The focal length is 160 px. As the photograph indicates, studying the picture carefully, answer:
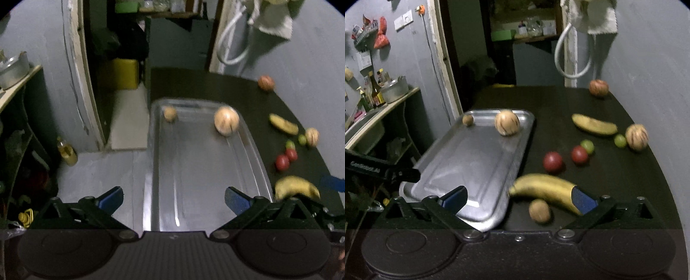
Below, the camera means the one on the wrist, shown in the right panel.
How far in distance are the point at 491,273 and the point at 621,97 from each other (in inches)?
22.13

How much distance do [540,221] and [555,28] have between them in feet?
6.845

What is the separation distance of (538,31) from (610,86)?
5.438ft

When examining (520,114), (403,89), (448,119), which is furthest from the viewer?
(448,119)

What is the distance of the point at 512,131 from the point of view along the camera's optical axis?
1.133ft

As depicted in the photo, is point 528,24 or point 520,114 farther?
point 528,24

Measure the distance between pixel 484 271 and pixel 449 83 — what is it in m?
1.072

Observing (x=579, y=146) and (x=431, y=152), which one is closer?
(x=579, y=146)

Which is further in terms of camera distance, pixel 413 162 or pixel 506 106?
pixel 413 162

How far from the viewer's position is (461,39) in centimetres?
152.5

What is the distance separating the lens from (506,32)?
62.19 inches

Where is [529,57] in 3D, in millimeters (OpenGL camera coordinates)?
(80, 676, -1070)

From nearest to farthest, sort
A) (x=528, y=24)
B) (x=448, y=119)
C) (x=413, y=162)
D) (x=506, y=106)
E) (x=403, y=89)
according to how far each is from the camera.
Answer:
(x=506, y=106) < (x=403, y=89) < (x=448, y=119) < (x=413, y=162) < (x=528, y=24)

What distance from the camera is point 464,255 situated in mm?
42

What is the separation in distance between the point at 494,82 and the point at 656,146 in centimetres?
179.1

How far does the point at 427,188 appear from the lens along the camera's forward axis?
258mm

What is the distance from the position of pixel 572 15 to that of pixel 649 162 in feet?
1.718

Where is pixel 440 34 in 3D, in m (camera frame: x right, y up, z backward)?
(-0.470, 0.683, -0.698)

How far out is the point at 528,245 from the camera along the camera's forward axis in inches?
1.94

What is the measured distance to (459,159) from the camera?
1.026ft

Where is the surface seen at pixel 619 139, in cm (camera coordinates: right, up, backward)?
(20.3, 1.8, -28.1)

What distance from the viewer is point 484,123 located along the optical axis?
0.406m

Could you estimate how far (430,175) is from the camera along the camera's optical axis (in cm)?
28.1
